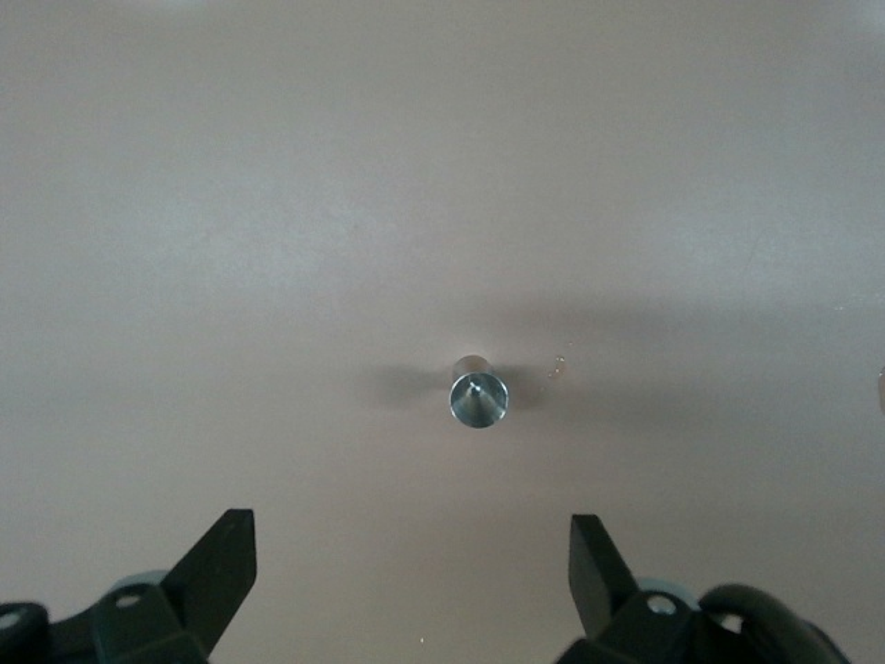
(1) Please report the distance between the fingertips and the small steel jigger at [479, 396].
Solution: 282 mm
